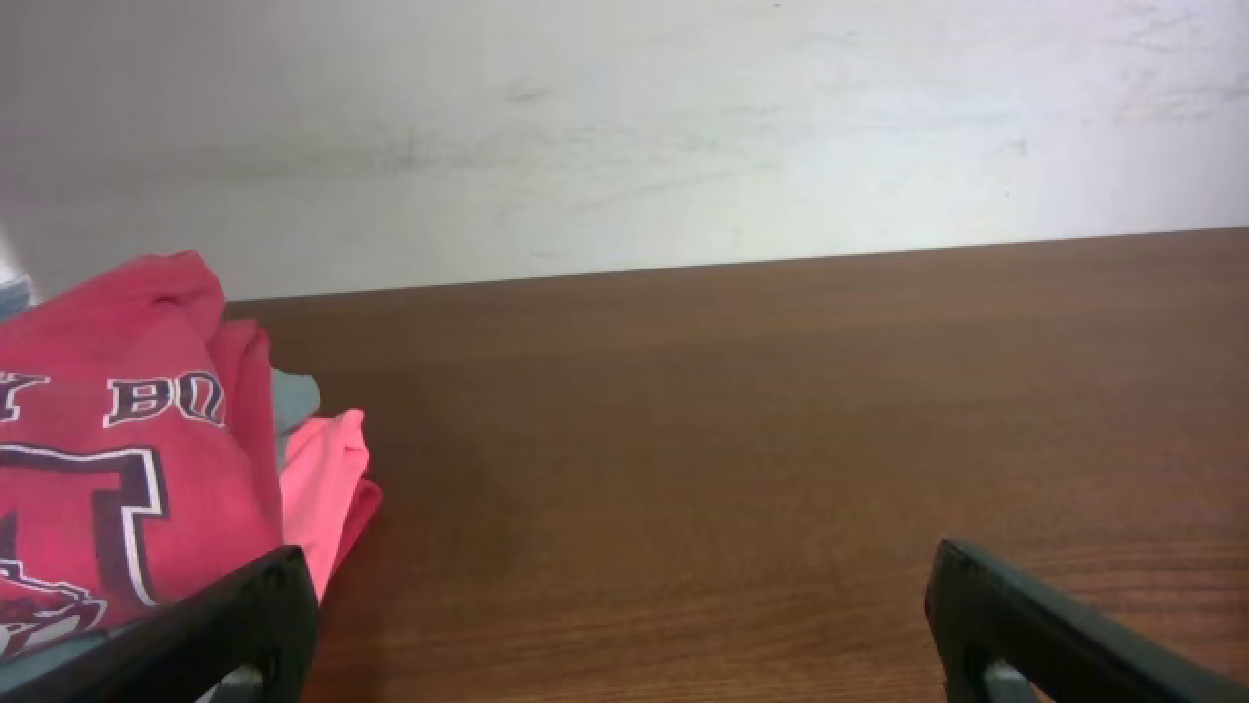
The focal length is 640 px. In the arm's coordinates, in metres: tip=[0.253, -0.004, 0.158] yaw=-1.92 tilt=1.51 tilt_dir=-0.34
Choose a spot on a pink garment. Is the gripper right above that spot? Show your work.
Pink garment: pixel (332, 500)
Spot straight below the gripper: below the image
Offset right in the image ≈ -0.157 m
Offset up in the image ≈ 0.174 m
Image right, in the arm's axes = (cos(yaw), sin(yaw)) = (cos(-1.92), sin(-1.92)) = (-0.342, -0.940)
Image up, in the arm's axes = (-sin(yaw), cos(yaw)) = (0.940, -0.342)
Move = offset right · image right + offset up · image up = -0.157 · (-0.342, -0.940) + 0.174 · (0.940, -0.342) = (0.217, 0.088) m
Goal = tip + move = (0.253, -0.004) + (0.217, 0.088) = (0.470, 0.084) m
Length of the move = √(0.217² + 0.088²) = 0.234 m
Lined up (within 0.02 m)? 0.234 ≥ 0.02, so no
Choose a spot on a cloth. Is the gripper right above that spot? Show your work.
Cloth: pixel (141, 498)
Spot straight below the gripper: below the image
Offset right in the image ≈ -0.155 m
Offset up in the image ≈ 0.082 m
Image right, in the arm's axes = (cos(yaw), sin(yaw)) = (cos(-1.92), sin(-1.92)) = (-0.342, -0.940)
Image up, in the arm's axes = (-sin(yaw), cos(yaw)) = (0.940, -0.342)
Move = offset right · image right + offset up · image up = -0.155 · (-0.342, -0.940) + 0.082 · (0.940, -0.342) = (0.130, 0.118) m
Goal = tip + move = (0.253, -0.004) + (0.130, 0.118) = (0.383, 0.114) m
Length of the move = √(0.130² + 0.118²) = 0.176 m
Lined up (within 0.02 m)? 0.176 ≥ 0.02, so no
